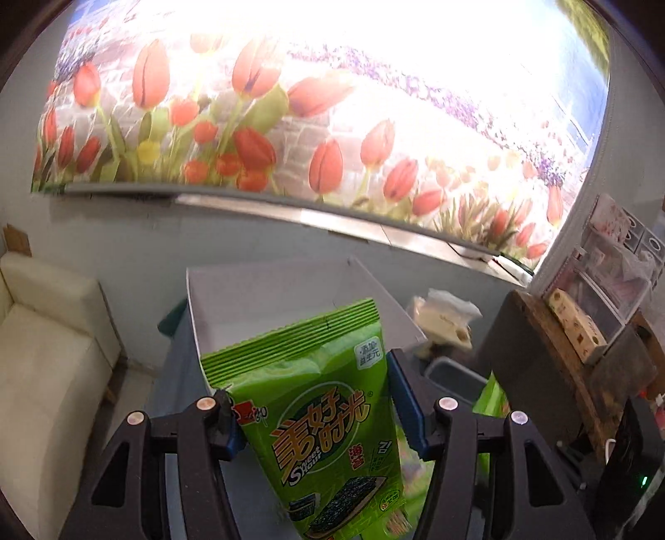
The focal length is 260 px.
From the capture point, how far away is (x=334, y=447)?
90mm

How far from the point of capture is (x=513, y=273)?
690 mm

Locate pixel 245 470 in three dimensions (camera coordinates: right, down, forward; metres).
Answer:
(-0.100, 0.219, 0.237)

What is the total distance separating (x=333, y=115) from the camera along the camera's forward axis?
0.353 m

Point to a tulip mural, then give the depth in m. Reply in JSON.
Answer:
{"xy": [291, 125], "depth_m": 0.355}

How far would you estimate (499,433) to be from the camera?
0.061 meters

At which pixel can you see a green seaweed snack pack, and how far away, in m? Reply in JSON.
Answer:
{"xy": [320, 411], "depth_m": 0.089}

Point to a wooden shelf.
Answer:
(553, 332)

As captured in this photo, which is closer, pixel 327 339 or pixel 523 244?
pixel 327 339

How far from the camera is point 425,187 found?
0.461 metres

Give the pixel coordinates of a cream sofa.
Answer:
(46, 366)

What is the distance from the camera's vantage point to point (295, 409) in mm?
84

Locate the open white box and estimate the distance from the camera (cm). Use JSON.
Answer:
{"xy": [266, 299], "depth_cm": 41.4}

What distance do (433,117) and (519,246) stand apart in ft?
1.605

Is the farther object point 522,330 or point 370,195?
point 522,330

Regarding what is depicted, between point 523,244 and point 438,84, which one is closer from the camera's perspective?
point 438,84

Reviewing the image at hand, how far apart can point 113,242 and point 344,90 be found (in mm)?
610

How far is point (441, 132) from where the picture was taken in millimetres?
383

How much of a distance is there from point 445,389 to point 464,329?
0.124m

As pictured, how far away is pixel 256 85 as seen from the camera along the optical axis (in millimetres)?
299

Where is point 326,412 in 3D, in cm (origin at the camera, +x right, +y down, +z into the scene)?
(-0.1, 4.8, 9.1)

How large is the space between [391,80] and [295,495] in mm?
507
